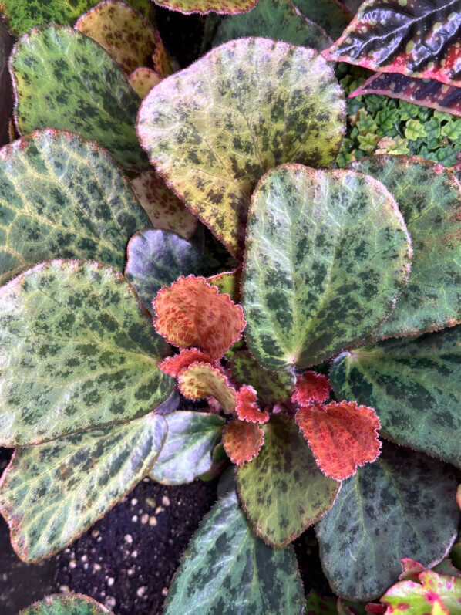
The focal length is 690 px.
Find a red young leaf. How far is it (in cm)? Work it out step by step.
Pixel: (198, 316)
Opposite edges: (156, 297), (240, 336)
Span in the image = √((240 − 156)² + (336 − 297)²) = 93 px
Physical span ≈ 4.1 cm
Distance from the camera = focal length × physical span / span in the image = 690 × 4.1 / 93 = 30.4 cm
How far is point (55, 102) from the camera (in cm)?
32.3
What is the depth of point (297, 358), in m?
0.32
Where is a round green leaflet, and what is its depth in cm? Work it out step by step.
Pixel: (240, 126)
Opposite edges: (163, 178), (328, 65)
Span in the image = √((328 − 163)² + (178 − 65)²) = 200 px
Physical span ≈ 8.9 cm
Distance from the camera = focal length × physical span / span in the image = 690 × 8.9 / 200 = 30.7 cm
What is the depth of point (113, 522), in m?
0.39
